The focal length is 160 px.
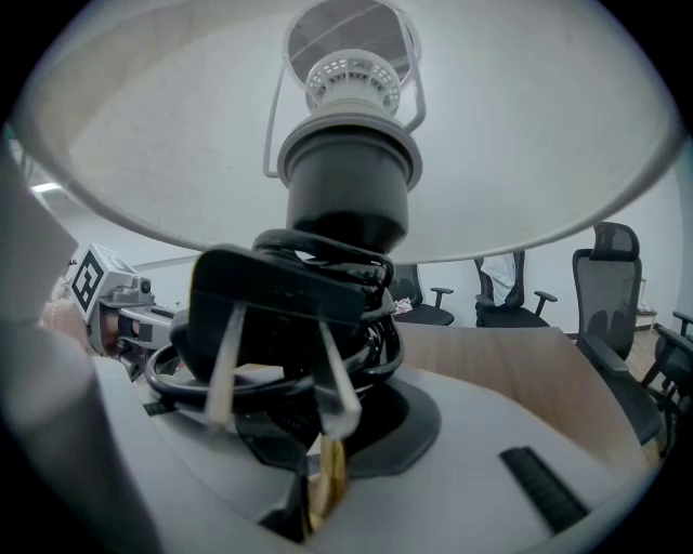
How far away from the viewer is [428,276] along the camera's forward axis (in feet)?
5.41

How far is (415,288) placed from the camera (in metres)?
1.64

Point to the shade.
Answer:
(162,130)

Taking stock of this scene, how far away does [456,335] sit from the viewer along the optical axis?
466 millimetres

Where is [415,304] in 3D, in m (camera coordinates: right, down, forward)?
(0.718, 0.310, 1.624)

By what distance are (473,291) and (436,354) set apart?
4.613 ft

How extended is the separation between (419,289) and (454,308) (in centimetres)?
42.7

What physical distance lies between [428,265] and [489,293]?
0.67 m

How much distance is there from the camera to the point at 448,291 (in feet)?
4.26

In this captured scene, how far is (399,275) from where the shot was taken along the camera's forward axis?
1638 millimetres

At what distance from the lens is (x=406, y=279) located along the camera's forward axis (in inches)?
64.54

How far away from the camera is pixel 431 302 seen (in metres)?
1.66

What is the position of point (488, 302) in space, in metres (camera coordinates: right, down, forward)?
(1.013, 0.195, 0.943)

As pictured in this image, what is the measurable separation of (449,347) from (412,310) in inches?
46.32

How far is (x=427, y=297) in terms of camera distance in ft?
5.51
